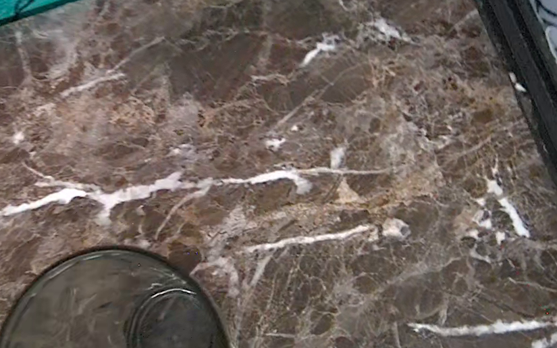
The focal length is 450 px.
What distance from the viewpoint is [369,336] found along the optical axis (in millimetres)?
288

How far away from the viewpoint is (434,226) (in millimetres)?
305

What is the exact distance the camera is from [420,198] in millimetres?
308

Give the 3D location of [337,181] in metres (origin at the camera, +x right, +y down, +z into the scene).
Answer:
(0.036, 0.005, 0.308)

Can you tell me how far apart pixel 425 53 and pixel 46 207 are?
278 mm

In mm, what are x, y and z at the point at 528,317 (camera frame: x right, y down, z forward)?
(148, 82, 296)

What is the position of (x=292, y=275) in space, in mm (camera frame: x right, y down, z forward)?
(7, 61, 293)

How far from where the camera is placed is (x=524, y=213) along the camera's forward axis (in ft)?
1.016

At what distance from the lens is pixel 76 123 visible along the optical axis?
0.306 metres

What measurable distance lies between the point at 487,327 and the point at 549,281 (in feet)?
0.155

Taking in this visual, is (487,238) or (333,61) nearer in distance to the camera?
(487,238)

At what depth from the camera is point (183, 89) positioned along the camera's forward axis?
1.034ft

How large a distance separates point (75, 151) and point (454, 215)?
10.00 inches

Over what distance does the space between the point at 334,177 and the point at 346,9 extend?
0.115 metres

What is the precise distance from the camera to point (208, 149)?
30.7 centimetres

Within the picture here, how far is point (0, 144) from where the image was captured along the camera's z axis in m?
0.299

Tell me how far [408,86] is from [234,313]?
184 millimetres

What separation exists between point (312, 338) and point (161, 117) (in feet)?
0.555

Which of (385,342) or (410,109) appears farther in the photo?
(410,109)

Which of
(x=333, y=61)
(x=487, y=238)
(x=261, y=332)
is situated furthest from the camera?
(x=333, y=61)

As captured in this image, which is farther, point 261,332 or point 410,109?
point 410,109

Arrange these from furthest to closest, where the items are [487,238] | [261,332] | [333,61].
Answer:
[333,61], [487,238], [261,332]

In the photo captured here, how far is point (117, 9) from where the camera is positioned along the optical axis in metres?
0.325
